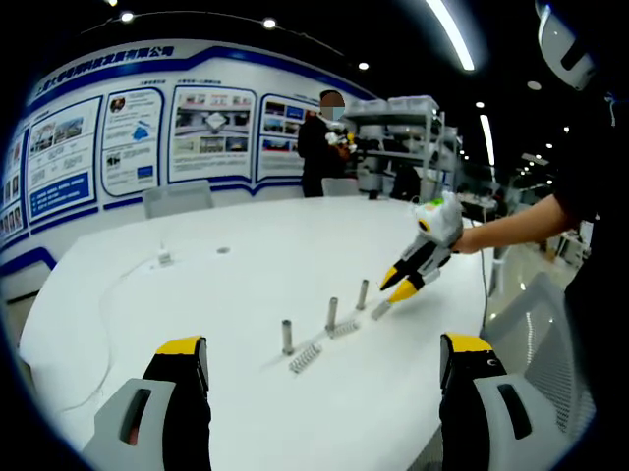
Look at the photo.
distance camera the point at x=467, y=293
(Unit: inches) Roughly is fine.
Roughly 16 inches from the viewpoint.
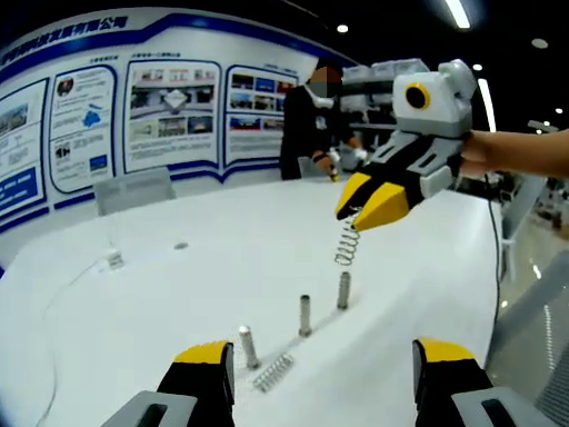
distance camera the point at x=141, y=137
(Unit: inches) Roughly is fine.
Roughly 69 inches from the viewpoint.
